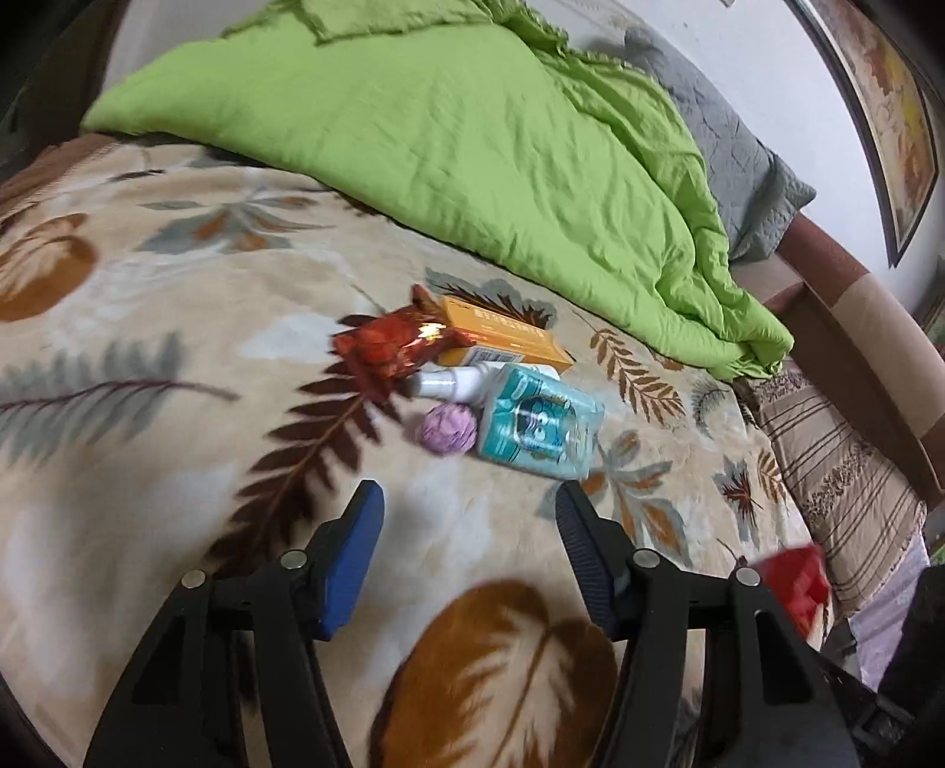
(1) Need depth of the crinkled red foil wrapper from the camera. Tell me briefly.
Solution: 189 mm or so.
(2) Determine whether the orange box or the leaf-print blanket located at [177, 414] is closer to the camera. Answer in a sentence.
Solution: The leaf-print blanket is nearer the lens.
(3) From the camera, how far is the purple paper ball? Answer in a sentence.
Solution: The depth is 188 mm.
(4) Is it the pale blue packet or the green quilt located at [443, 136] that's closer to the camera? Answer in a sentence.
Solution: The pale blue packet is nearer.
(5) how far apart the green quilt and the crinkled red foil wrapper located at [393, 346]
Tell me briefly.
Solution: roughly 298 mm
